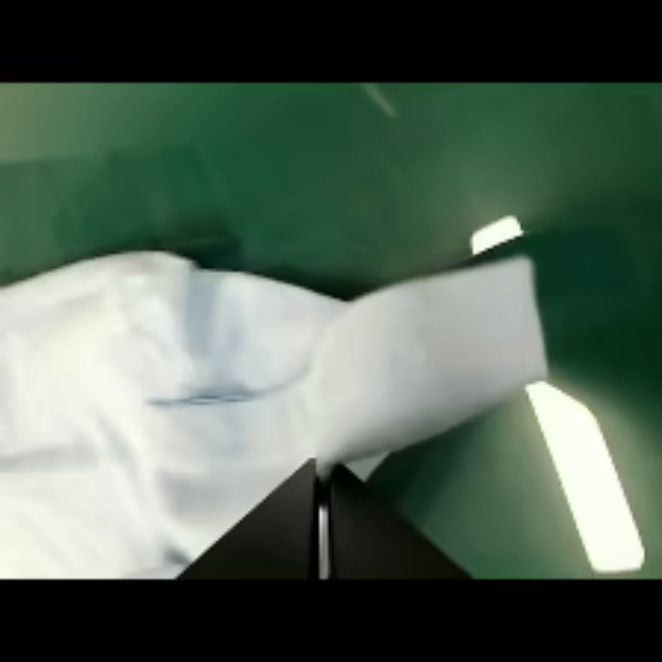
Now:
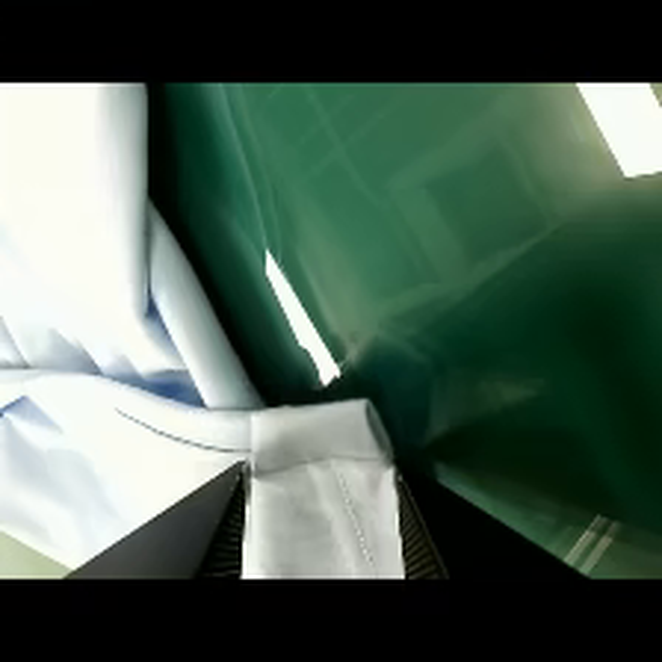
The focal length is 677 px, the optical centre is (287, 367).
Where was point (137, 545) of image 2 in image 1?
on the gripper
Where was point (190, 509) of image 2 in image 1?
on the gripper
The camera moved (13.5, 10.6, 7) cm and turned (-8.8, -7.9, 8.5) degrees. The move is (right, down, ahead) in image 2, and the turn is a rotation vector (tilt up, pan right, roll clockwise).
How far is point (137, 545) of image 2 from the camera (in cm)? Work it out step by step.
Same point in image 1: it moves with the camera, so can't triangulate
Estimated depth: about 12.0 cm
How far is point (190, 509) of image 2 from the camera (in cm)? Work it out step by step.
Same point in image 1: it moves with the camera, so can't triangulate
Estimated depth: about 13.5 cm
